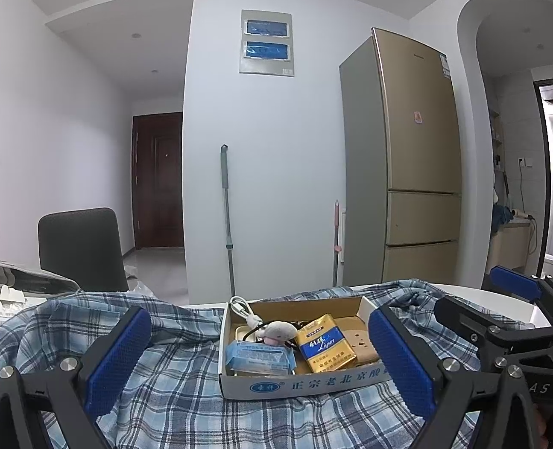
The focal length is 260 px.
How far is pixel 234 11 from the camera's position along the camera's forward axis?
1.269 m

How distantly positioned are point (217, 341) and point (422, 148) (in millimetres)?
1194

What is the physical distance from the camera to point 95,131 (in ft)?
7.716

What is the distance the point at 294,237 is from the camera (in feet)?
5.021

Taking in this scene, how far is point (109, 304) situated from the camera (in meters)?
0.282

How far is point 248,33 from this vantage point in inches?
51.59

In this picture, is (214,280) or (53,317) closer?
(53,317)

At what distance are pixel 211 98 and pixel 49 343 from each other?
1.436 m

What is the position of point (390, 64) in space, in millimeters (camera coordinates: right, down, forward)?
(557, -764, 997)

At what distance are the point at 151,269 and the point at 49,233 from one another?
243.3 centimetres

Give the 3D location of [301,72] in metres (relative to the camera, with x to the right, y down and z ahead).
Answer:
(0.167, -0.935, 1.416)

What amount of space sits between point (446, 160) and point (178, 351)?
1.384 meters

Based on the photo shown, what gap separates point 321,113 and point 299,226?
2.299ft

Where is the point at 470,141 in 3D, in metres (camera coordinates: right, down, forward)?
(1.242, -0.534, 1.274)

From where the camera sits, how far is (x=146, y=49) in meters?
2.030

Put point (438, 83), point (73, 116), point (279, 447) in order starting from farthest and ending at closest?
point (73, 116)
point (438, 83)
point (279, 447)

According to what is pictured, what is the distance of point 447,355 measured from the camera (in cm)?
29.6

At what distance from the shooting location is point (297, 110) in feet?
4.750

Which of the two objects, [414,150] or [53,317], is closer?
[53,317]

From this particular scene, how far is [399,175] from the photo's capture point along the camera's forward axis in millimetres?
1075

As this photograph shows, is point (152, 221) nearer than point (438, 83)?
No

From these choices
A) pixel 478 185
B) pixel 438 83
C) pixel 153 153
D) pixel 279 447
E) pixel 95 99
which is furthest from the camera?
pixel 153 153

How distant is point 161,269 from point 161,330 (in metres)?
3.000
